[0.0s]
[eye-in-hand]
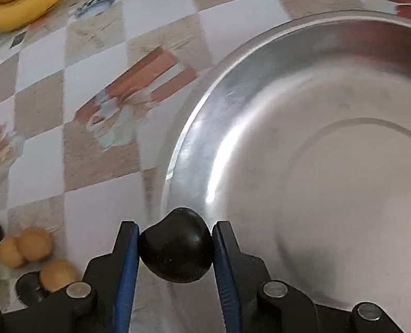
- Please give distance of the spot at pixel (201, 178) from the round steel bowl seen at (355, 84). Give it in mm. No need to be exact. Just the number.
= 117
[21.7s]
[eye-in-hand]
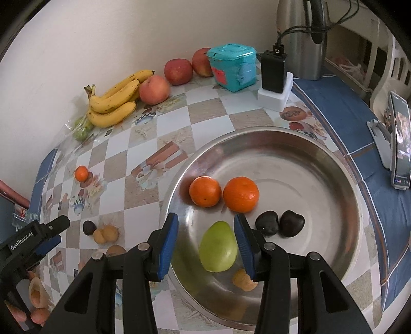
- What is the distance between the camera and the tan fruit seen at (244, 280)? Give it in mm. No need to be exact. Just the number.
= 129
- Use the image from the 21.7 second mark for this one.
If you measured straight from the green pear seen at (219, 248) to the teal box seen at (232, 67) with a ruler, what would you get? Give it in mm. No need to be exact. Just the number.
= 286
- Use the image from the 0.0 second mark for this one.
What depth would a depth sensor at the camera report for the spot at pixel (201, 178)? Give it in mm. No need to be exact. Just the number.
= 183
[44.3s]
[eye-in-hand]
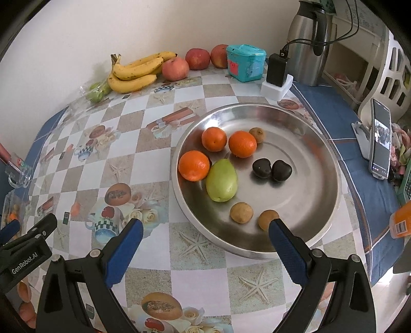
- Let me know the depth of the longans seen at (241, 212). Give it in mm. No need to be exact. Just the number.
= 171
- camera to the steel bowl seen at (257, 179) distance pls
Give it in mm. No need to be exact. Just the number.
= 211
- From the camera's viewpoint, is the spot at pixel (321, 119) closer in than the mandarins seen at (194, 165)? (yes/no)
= No.
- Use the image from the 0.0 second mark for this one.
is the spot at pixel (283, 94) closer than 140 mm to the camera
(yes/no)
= No.
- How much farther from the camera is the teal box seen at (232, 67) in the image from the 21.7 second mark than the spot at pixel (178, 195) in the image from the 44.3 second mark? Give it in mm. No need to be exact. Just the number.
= 58
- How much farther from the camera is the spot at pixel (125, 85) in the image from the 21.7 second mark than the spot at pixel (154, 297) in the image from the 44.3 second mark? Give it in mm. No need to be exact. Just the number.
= 175
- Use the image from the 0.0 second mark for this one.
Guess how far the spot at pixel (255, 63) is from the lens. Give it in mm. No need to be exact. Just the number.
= 184
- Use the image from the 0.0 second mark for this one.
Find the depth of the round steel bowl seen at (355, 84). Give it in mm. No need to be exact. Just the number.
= 187
